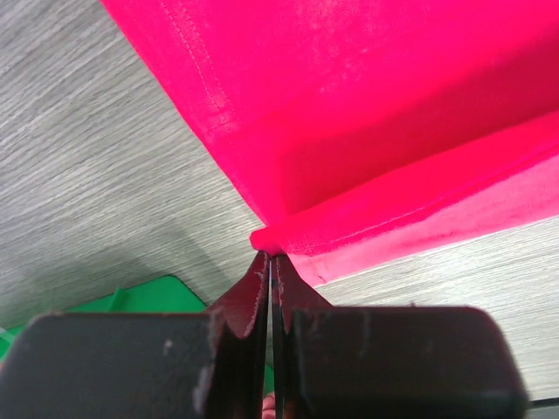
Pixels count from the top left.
distance from camera to the pinched cloth at pixel (271, 240): 6.1 inches
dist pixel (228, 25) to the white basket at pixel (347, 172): Not in this picture
